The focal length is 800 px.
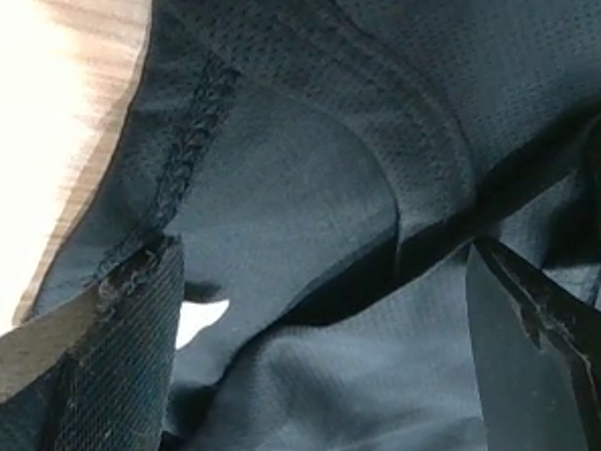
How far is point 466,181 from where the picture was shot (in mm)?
129

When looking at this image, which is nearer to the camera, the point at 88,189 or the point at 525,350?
the point at 525,350

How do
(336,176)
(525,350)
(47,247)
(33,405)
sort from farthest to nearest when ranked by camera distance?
1. (47,247)
2. (336,176)
3. (525,350)
4. (33,405)

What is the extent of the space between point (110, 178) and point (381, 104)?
46 mm

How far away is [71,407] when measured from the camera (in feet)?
0.284

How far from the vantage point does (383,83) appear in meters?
0.109

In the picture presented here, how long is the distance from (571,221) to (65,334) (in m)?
0.085

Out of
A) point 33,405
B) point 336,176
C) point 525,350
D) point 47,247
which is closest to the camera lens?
point 33,405

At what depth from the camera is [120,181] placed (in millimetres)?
129

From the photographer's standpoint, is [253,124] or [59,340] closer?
[59,340]

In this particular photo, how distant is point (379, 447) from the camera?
0.222m

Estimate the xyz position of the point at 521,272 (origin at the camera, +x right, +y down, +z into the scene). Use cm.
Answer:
(3.3, 0.7, 11.9)

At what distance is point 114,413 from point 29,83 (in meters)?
0.047

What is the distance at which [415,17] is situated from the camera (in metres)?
0.102

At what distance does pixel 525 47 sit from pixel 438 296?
0.194 ft

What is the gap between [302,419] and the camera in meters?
0.191

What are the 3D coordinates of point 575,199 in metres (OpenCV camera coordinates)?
(0.046, -0.004, 0.131)

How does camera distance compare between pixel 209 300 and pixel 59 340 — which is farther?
pixel 209 300

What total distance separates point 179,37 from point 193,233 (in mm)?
45

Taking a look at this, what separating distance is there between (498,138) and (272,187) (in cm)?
3.7

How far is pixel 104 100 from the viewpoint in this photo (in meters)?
0.117

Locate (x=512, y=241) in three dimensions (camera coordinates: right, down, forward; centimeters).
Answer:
(3.7, 0.3, 13.8)

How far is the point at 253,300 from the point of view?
16.1cm
